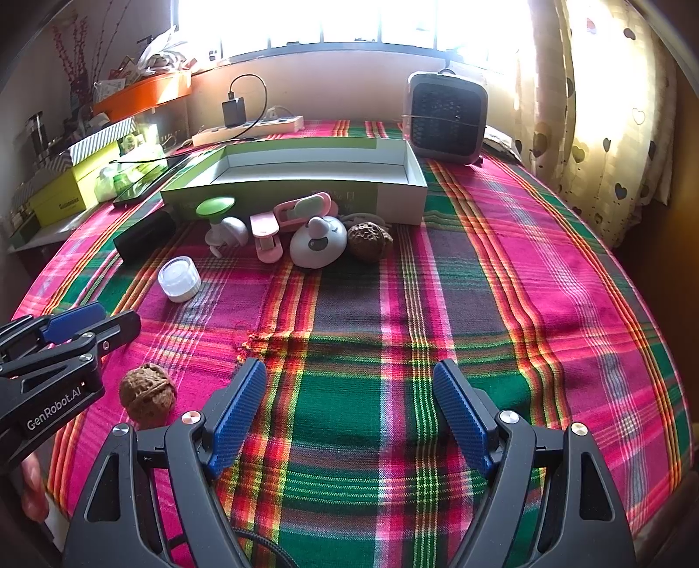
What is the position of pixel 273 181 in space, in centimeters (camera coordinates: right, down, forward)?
(-5.7, -8.6, 18.9)

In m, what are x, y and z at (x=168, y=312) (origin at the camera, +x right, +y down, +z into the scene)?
(-0.115, 0.013, 0.145)

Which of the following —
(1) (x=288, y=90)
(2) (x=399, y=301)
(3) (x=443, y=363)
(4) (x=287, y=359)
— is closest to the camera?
(3) (x=443, y=363)

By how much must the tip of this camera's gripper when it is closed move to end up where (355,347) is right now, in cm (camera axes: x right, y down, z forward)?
(0.3, -1.0, 0.1)

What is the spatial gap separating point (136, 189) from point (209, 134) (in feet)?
0.780

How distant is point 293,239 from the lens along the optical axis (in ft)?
0.567

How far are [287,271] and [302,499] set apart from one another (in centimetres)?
13.1

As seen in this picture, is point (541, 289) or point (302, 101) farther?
point (302, 101)

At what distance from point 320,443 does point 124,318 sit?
0.432ft

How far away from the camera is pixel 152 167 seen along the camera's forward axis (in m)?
0.343

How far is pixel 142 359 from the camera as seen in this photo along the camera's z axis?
0.119 metres

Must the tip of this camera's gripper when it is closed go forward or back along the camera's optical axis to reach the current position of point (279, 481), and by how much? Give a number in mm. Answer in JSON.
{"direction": "back", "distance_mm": 45}

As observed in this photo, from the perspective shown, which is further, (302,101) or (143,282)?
(302,101)

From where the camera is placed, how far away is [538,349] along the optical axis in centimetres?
12.5

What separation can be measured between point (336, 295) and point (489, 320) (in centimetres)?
9.2

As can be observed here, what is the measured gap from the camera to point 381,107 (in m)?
0.542

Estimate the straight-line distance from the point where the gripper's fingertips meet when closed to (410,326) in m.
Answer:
0.039

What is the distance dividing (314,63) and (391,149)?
44.4 centimetres

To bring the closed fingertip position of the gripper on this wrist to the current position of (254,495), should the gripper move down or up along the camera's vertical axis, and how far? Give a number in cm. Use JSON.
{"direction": "down", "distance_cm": 4.4}

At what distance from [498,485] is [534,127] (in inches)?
22.46

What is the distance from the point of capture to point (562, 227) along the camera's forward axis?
0.228m

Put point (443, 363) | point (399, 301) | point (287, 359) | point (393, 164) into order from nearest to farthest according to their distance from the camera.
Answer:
1. point (443, 363)
2. point (287, 359)
3. point (399, 301)
4. point (393, 164)

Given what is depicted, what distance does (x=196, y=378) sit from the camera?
116mm

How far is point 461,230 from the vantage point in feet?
0.683

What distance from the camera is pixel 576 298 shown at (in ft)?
0.487

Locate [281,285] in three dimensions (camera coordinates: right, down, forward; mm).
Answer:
(-41, -4, 161)

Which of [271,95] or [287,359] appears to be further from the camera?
[271,95]
